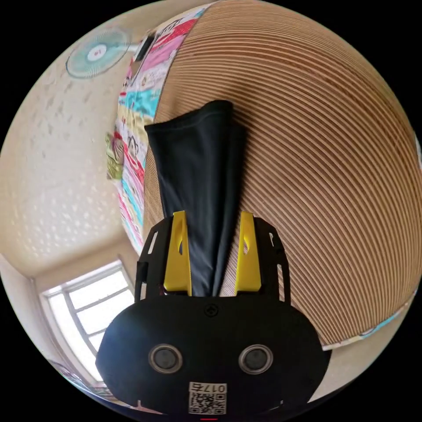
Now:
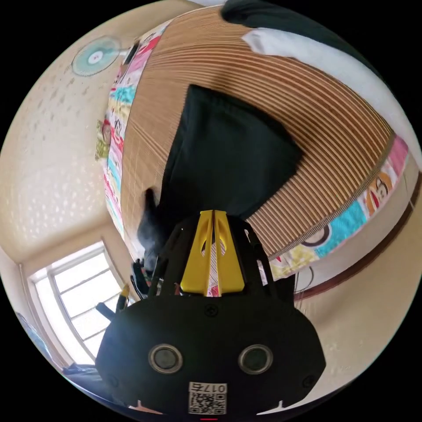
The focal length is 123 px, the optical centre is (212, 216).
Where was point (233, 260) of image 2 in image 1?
moved
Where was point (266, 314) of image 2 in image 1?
on the gripper
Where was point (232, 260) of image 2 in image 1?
moved
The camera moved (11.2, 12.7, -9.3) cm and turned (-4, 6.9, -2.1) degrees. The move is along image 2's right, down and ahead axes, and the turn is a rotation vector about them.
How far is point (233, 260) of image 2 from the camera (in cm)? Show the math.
Match in image 1: it moved, so can't triangulate
Depth by eye ≈ 7.3 cm
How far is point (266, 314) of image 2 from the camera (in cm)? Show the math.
Match in image 1: it moves with the camera, so can't triangulate
Depth by eye ≈ 4.2 cm
